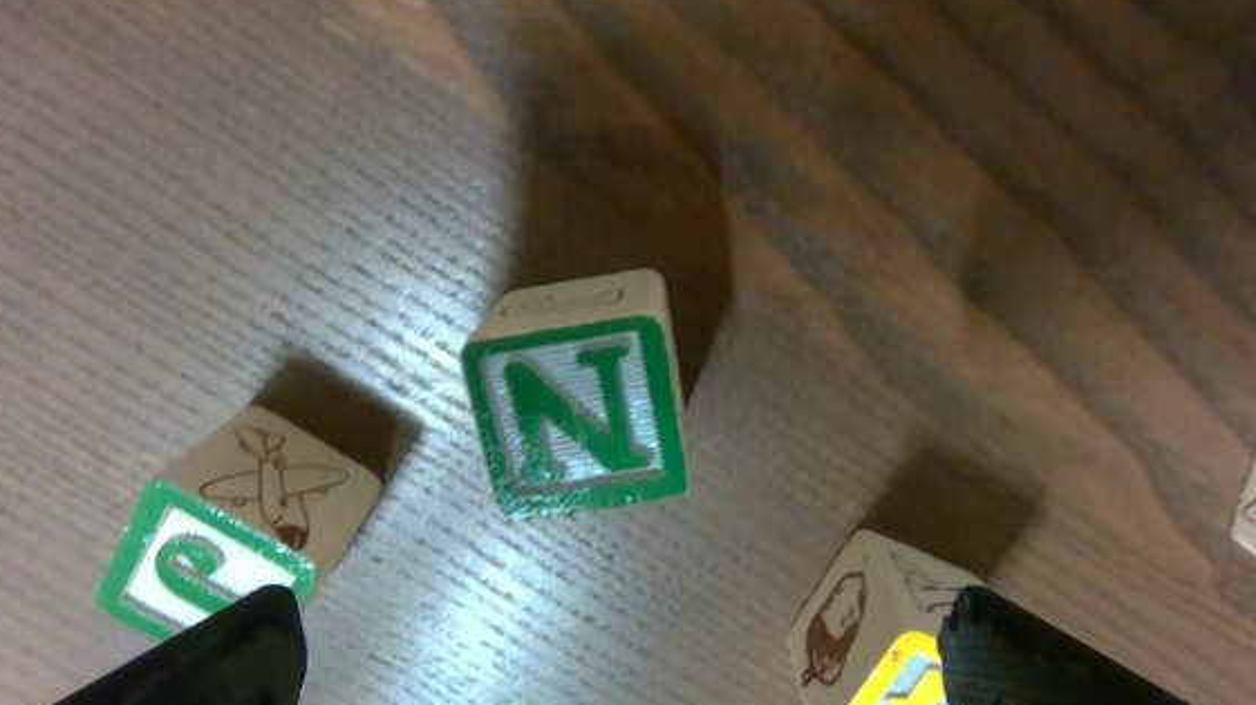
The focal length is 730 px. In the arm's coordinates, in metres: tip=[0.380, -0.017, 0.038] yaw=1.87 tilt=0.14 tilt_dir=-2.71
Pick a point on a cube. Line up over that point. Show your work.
Cube: pixel (249, 513)
Where the gripper would land: (617, 468)
Gap right in the image: about -0.059 m
Gap up in the image: about 0.002 m
Image right, in the arm's axes = (cos(yaw), sin(yaw)) = (cos(1.87), sin(1.87)) = (-0.295, 0.956)
Image up, in the arm's axes = (-sin(yaw), cos(yaw)) = (-0.956, -0.295)
Move = gap right * image right + gap up * image up = -0.059 * (-0.295, 0.956) + 0.002 * (-0.956, -0.295) = (0.015, -0.057) m
New position = tip + move = (0.380, -0.017) + (0.015, -0.057) = (0.395, -0.074) m
Length of the move = sqrt(0.015^2 + (-0.057)^2) = 0.059 m
Lined up to begin with (within 0.02 m)? 0.059 >= 0.02, so no
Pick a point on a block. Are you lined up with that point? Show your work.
Block: pixel (569, 356)
Where the gripper would land: (617, 468)
Gap right in the image: about -0.007 m
Gap up in the image: about 0.031 m
Image right, in the arm's axes = (cos(yaw), sin(yaw)) = (cos(1.87), sin(1.87)) = (-0.295, 0.956)
Image up, in the arm's axes = (-sin(yaw), cos(yaw)) = (-0.956, -0.295)
Move = gap right * image right + gap up * image up = -0.007 * (-0.295, 0.956) + 0.031 * (-0.956, -0.295) = (-0.028, -0.016) m
New position = tip + move = (0.380, -0.017) + (-0.028, -0.016) = (0.352, -0.033) m
Length of the move = sqrt((-0.028)^2 + (-0.016)^2) = 0.032 m
Lined up (within 0.02 m)? 0.032 >= 0.02, so no
